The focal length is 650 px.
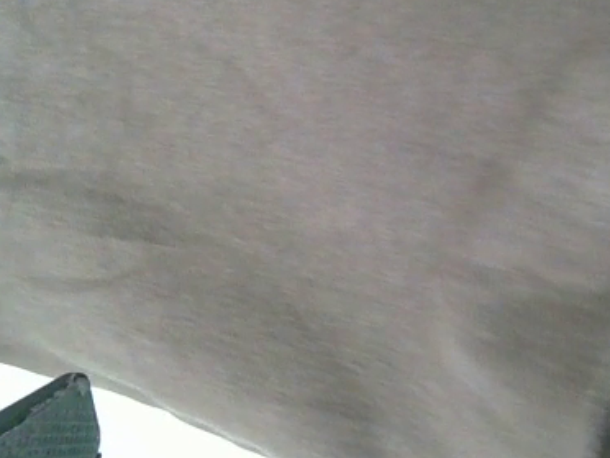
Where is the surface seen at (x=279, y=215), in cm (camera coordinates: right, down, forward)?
(-0.7, -0.4, 18.9)

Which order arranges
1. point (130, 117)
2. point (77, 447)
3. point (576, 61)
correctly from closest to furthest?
point (77, 447), point (576, 61), point (130, 117)

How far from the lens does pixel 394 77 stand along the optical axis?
160 mm

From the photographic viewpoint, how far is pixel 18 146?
219mm

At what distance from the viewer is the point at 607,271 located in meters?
0.141

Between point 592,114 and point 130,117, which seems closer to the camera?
point 592,114

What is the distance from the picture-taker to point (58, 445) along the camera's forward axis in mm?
92

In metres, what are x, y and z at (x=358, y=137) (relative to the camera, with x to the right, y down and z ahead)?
(0.014, -0.024, 0.170)

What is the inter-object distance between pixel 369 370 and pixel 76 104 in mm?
118

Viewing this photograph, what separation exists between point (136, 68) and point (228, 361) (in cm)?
8.7

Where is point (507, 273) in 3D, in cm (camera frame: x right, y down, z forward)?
(5.0, 1.1, 15.5)

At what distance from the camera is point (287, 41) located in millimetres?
168

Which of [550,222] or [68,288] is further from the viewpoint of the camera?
[68,288]

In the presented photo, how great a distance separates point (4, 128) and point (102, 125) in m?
0.039

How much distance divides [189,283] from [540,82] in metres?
0.111

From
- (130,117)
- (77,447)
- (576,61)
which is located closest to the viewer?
(77,447)

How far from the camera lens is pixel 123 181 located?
0.206 m

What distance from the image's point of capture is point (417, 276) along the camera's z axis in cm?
17.1

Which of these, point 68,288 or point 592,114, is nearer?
point 592,114

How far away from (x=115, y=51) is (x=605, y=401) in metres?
0.160

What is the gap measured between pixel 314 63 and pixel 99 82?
6.9cm

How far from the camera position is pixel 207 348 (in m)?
0.186

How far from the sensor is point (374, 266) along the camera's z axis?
17.8cm
